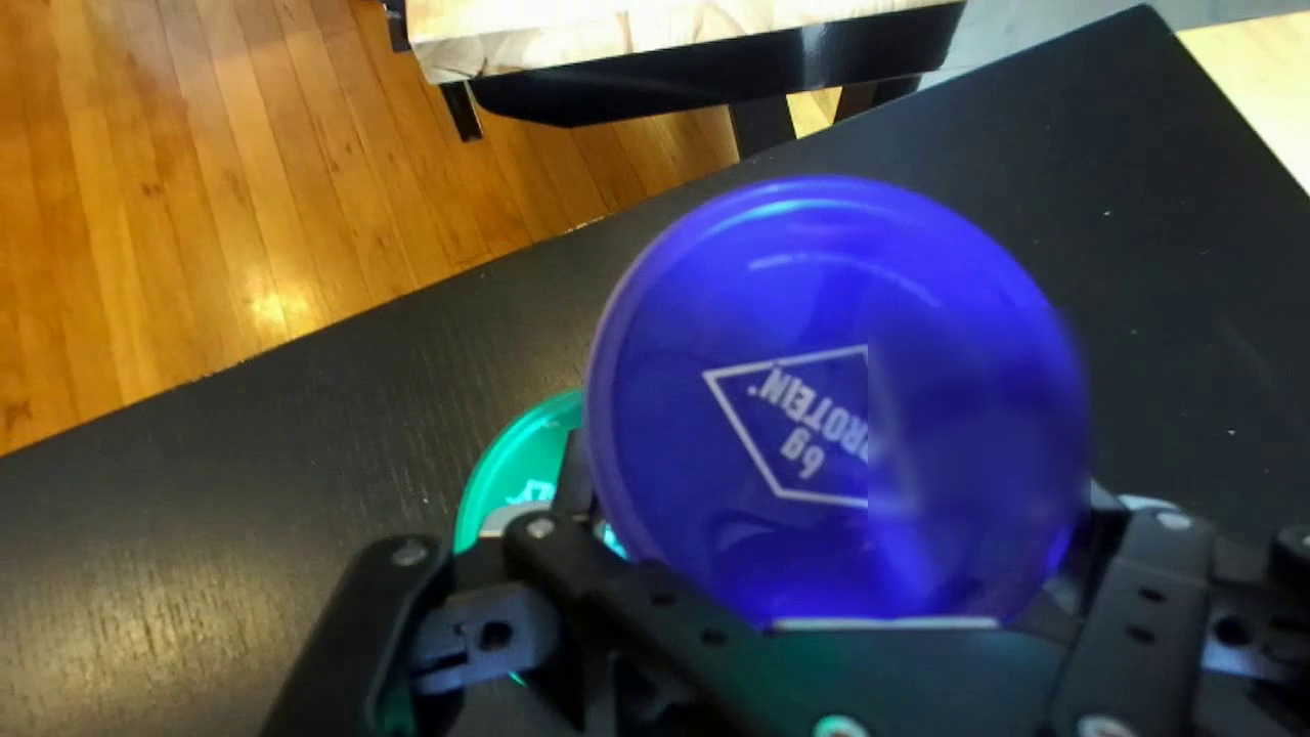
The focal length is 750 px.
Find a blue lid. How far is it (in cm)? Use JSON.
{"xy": [834, 407], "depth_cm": 14.4}
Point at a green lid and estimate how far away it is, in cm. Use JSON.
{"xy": [516, 472], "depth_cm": 20.1}
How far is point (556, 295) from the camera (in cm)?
28.9
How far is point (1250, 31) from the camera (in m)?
0.441
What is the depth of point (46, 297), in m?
1.087
